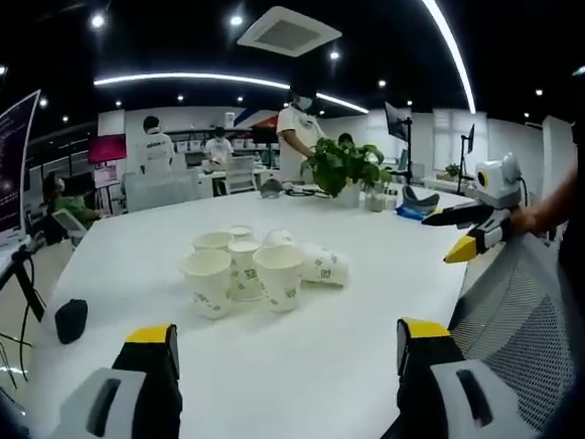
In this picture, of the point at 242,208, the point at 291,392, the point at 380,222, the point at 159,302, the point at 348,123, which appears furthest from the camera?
the point at 348,123

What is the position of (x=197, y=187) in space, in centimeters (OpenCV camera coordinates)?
(-54.4, -18.6, 113.5)

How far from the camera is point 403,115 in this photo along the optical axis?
205.4 centimetres

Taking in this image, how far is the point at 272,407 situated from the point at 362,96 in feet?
20.269

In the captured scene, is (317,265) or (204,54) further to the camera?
(204,54)

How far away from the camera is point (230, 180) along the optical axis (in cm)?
302.0

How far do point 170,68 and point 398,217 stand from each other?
13.242ft

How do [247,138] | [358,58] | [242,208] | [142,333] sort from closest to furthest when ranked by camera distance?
[142,333]
[242,208]
[358,58]
[247,138]

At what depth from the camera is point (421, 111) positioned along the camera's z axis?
4.525 meters

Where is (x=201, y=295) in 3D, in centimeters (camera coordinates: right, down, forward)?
(-11.9, 10.0, 24.9)

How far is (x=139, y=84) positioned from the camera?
2814 mm

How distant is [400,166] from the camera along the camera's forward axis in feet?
6.966

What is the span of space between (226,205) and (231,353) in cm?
83.3

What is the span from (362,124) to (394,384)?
22.165ft

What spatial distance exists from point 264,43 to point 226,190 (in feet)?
7.314

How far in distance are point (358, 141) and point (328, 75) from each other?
8.520 feet

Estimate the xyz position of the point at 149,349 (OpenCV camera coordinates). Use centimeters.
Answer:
(-6.0, 5.5, 6.2)

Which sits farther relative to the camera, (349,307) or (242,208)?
(242,208)

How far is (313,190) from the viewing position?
1.312 meters

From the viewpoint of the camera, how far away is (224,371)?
0.187 m

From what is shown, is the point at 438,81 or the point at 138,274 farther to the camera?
the point at 438,81

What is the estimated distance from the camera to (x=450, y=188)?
9.231 feet

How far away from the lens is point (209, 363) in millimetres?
194
